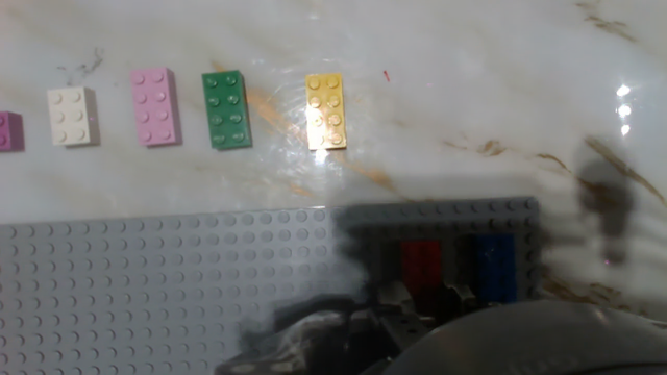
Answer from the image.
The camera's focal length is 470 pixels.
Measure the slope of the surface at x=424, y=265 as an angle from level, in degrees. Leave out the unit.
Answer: 2
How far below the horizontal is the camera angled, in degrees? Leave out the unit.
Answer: 89
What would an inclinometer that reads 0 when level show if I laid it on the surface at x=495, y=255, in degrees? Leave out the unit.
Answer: 8
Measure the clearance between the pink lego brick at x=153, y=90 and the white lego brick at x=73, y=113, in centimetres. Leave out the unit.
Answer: 2
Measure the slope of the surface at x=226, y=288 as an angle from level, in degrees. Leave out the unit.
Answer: 1
